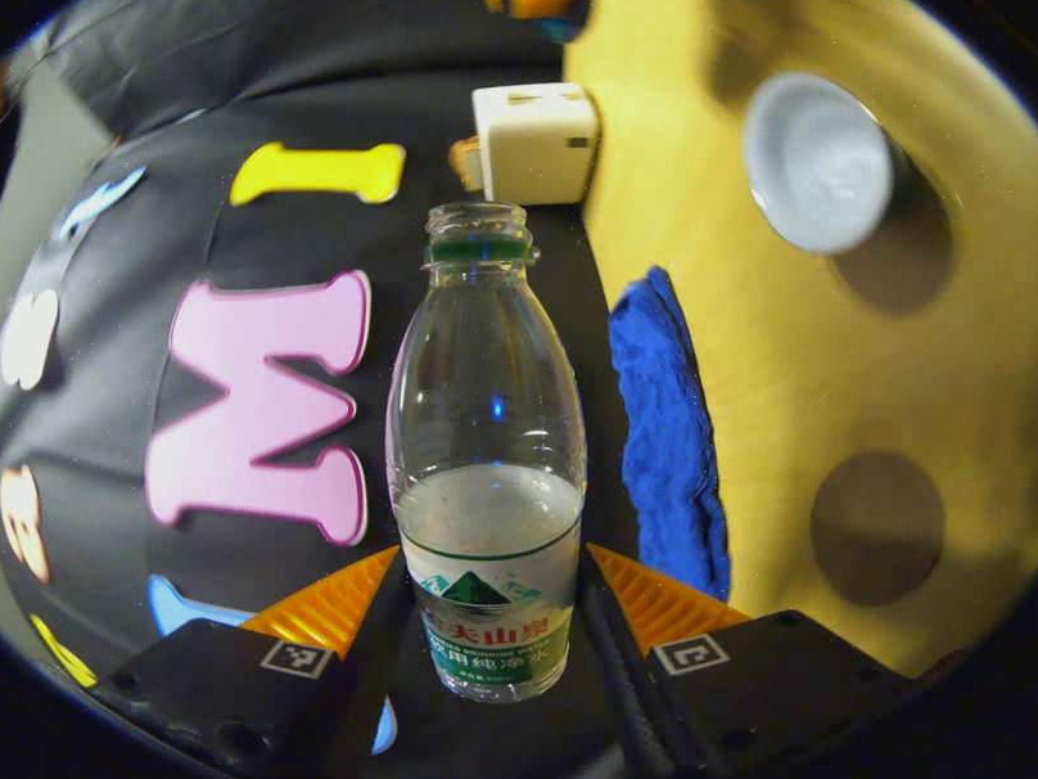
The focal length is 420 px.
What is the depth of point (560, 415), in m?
0.108
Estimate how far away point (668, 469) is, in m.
0.320
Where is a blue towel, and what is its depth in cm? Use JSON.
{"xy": [671, 477], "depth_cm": 31.2}
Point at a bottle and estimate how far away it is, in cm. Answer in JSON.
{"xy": [483, 441], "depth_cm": 10.1}
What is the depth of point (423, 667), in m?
0.318
